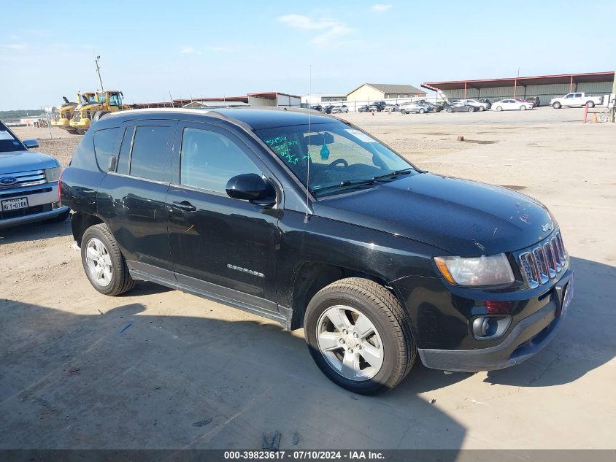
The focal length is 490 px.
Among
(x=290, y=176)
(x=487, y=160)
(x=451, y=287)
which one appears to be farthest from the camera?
(x=487, y=160)

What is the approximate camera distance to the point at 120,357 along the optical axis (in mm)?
4073

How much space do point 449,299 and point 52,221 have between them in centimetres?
803

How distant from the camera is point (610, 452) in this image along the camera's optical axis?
111 inches

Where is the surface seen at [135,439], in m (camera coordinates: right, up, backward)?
(-1.08, -1.30, -3.08)

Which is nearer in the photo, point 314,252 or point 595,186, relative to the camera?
point 314,252

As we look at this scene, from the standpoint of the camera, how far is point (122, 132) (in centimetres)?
492

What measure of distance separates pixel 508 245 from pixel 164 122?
3.12 meters

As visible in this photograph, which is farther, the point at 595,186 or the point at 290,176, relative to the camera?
the point at 595,186

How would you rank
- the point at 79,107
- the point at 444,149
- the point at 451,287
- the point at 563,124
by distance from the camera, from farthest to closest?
the point at 79,107 > the point at 563,124 > the point at 444,149 > the point at 451,287

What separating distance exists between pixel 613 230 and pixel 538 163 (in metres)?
7.08

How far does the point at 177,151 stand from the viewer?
435 centimetres

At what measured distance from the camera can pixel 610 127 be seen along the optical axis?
82.7 ft

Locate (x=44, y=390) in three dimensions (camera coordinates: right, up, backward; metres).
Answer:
(-1.94, -1.18, -3.64)

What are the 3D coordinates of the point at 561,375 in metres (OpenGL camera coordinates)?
(1.83, -1.05, -3.57)

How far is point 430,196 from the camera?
370 centimetres

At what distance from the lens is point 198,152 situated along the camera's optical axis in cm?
423

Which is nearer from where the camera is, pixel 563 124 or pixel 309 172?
pixel 309 172

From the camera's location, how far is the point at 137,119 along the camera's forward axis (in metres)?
4.81

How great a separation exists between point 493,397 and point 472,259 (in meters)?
1.09

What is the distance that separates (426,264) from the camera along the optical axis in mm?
2995

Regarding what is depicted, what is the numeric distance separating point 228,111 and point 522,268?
9.20 feet

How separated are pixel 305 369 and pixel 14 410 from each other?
2053 millimetres
